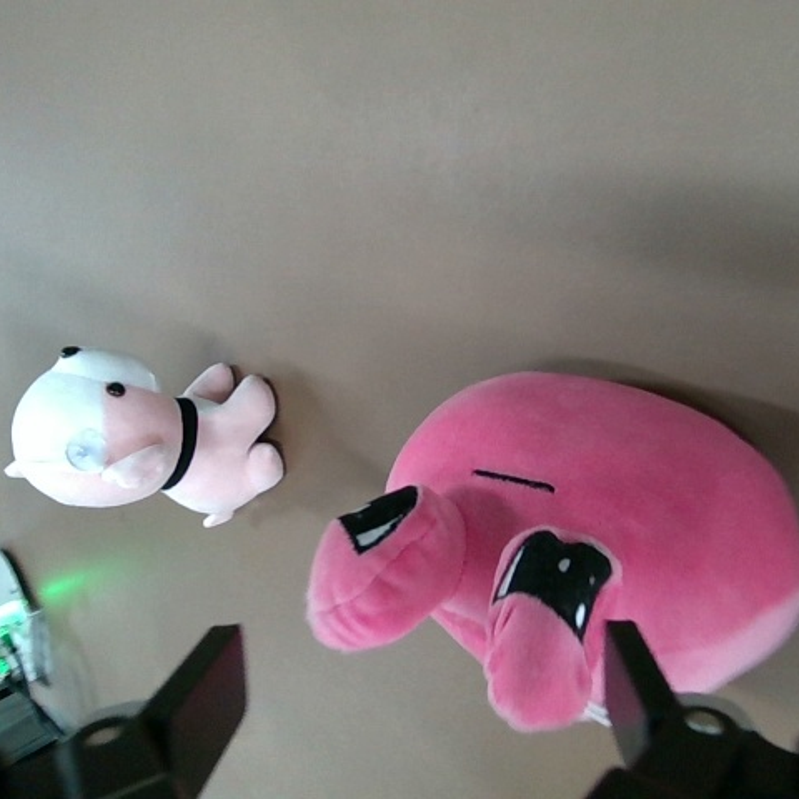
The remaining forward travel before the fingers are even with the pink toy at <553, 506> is 5.8 cm.
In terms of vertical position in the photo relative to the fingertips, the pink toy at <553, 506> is further up.
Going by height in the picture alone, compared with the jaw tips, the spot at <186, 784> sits lower.
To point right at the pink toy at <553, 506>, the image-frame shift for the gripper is up.
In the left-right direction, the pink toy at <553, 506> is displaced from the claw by 4.1 cm to the right.
